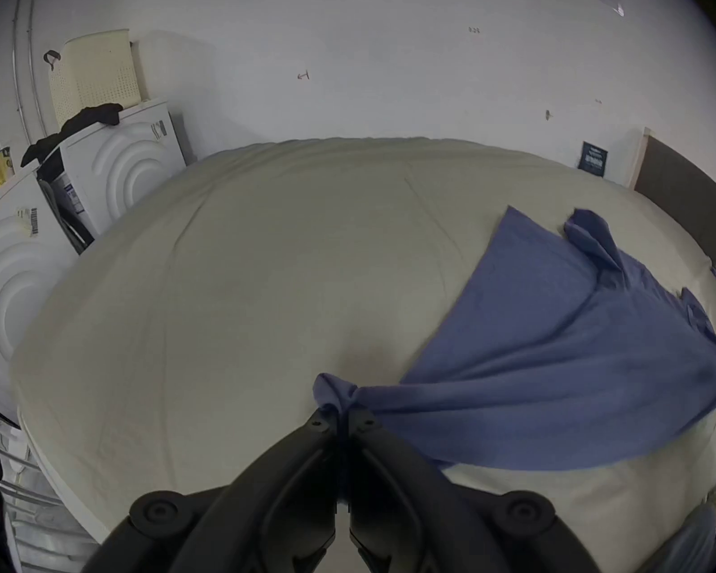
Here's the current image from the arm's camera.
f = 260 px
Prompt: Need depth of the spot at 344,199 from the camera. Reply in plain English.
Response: Maybe 0.431 m.

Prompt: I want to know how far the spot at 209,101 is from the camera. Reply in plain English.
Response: Around 0.811 m.

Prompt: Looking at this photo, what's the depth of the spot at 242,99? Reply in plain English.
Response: The camera is 0.816 m from the spot at 242,99.

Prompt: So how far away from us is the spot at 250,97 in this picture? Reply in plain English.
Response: 0.812 m, roughly.

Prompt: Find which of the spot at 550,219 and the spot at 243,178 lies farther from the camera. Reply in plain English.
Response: The spot at 243,178 sits farther back.

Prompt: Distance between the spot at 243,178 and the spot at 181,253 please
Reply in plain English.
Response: Around 0.307 m.

